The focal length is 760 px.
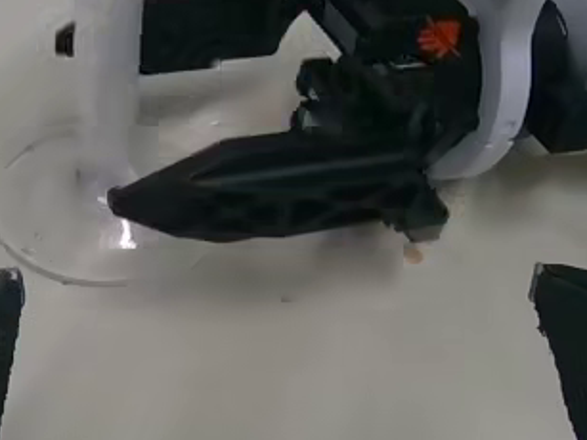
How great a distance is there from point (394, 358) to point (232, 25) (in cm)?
11.8

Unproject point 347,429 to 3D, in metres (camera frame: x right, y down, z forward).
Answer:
(0.013, 0.051, 0.185)

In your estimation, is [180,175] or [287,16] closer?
[180,175]

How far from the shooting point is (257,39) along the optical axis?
0.830 feet

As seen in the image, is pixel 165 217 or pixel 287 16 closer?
pixel 165 217

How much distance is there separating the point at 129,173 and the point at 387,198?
0.074 metres

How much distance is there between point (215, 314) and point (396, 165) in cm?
6.2

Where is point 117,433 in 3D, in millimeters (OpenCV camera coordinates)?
(-41, 49, 170)

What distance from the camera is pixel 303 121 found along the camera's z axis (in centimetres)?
21.3

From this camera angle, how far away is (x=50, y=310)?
19.2 cm

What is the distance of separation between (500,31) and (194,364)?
116mm

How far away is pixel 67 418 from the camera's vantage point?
0.170m

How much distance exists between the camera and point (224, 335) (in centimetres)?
19.8

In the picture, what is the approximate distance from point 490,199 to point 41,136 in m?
0.152

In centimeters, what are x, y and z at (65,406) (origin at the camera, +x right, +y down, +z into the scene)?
(-5.3, 4.4, 17.3)

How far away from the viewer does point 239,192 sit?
17.5 centimetres

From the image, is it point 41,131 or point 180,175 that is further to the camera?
point 41,131

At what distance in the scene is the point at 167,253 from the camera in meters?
0.215

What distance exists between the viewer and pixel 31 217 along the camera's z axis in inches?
8.43

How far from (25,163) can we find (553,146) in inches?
6.20

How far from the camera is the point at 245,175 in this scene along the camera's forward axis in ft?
0.572
